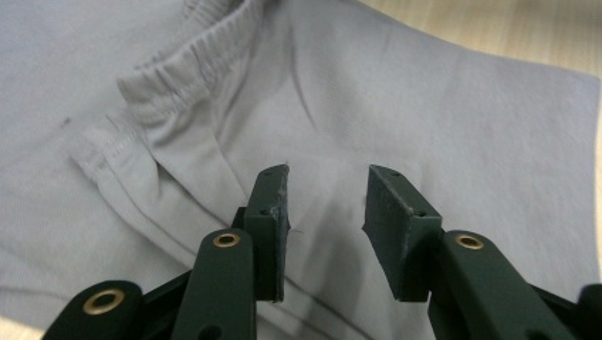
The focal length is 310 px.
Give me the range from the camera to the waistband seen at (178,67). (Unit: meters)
About 0.133 m
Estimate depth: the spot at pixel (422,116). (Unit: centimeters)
About 16.9 cm
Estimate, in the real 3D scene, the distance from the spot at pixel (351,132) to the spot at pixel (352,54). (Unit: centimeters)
About 5.5 cm
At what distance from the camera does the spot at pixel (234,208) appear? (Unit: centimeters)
About 12.0 cm
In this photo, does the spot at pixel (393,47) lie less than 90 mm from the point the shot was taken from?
No
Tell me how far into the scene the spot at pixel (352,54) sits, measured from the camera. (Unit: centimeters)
About 18.2 cm
